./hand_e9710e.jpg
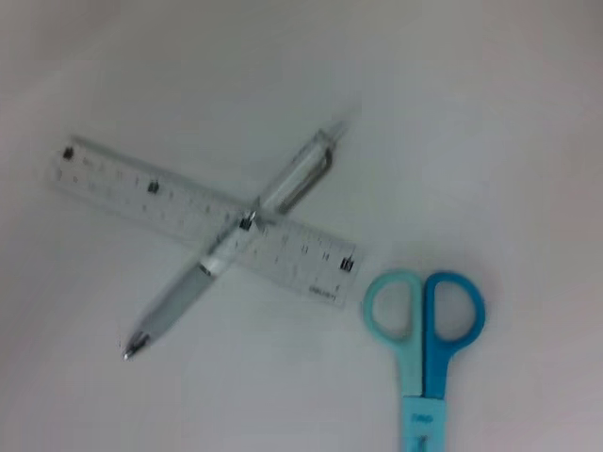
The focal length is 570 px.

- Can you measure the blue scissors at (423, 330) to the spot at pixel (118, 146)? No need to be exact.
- I'd say 17 centimeters.
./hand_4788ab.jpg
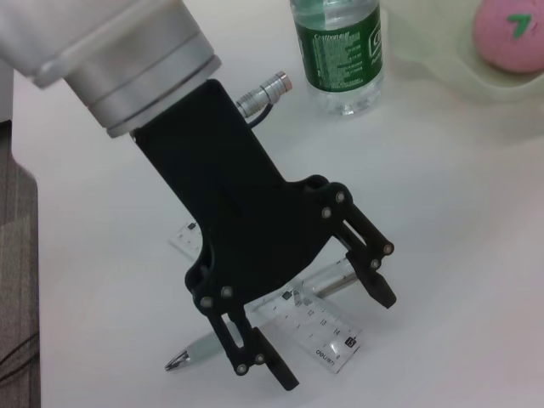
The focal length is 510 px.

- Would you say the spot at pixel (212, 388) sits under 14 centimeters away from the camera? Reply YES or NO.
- NO
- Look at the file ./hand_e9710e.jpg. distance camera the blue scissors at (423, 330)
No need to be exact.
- Somewhere near 25 centimeters.
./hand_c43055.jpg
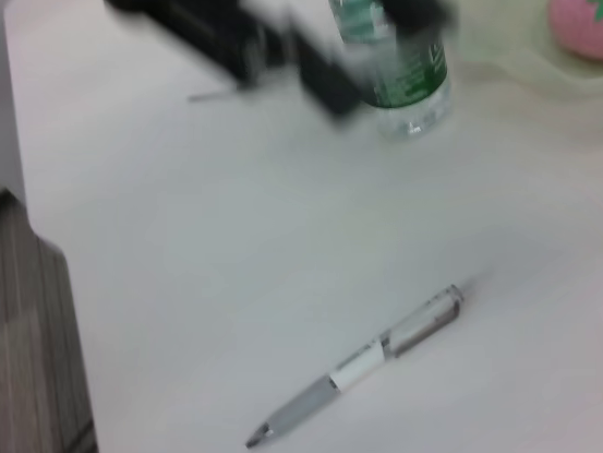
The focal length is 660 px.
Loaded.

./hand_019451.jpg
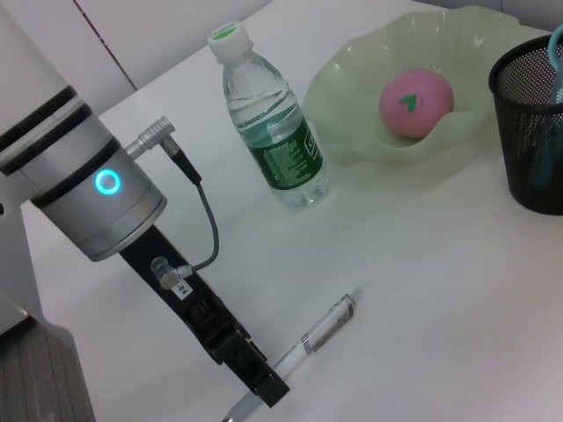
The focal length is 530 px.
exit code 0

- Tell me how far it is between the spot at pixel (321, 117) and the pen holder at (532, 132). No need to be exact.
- Best guess: 23 centimeters.
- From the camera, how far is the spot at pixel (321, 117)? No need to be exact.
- It's roughly 54 centimeters from the lens.
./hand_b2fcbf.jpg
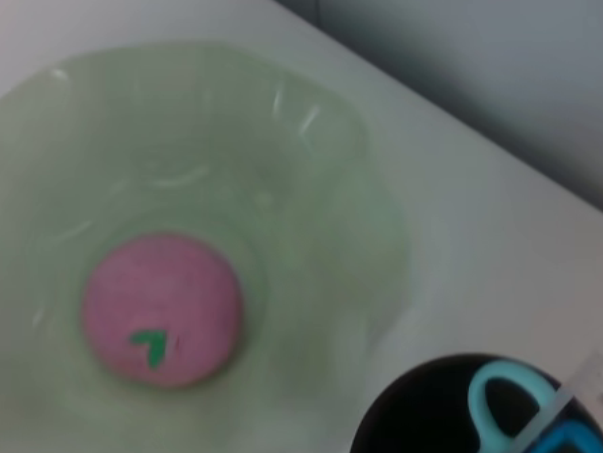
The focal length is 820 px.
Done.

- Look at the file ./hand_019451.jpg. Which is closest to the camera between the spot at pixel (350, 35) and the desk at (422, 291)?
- the desk at (422, 291)
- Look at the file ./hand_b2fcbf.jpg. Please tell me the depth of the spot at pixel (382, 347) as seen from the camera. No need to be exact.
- Approximately 38 centimeters.
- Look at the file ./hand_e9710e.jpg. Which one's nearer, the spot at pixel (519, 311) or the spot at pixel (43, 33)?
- The spot at pixel (519, 311), by the look of it.
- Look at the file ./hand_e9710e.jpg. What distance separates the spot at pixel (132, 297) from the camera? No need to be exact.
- Approximately 27 centimeters.
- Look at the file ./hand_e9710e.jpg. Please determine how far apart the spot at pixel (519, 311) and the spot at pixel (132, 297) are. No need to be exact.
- The distance is about 18 centimeters.
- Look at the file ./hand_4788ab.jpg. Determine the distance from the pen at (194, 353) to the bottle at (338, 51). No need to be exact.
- Straight line: 22 centimeters.
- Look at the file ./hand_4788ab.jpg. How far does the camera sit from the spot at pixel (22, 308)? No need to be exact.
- Maybe 131 centimeters.
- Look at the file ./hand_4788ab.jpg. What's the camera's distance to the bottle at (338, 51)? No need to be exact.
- The depth is 35 centimeters.
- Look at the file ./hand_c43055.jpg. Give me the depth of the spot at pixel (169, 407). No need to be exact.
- 38 centimeters from the camera.
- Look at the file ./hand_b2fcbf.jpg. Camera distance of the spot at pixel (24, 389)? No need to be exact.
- Roughly 36 centimeters from the viewpoint.
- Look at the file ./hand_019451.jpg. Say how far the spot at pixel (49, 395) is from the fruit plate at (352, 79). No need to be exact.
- Close to 142 centimeters.
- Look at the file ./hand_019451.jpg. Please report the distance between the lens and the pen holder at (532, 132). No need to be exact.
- The pen holder at (532, 132) sits about 35 centimeters away.
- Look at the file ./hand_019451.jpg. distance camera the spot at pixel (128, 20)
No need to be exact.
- About 84 centimeters.
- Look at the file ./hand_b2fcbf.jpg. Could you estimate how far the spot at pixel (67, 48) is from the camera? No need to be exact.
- Approximately 47 centimeters.
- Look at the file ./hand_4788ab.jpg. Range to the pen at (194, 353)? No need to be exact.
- 31 centimeters, roughly.
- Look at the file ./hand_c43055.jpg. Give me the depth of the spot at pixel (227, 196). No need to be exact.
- Roughly 47 centimeters.
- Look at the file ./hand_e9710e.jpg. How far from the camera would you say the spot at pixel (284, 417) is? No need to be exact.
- That's 26 centimeters.
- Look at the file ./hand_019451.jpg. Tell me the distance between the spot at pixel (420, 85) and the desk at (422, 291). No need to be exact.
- Approximately 20 centimeters.
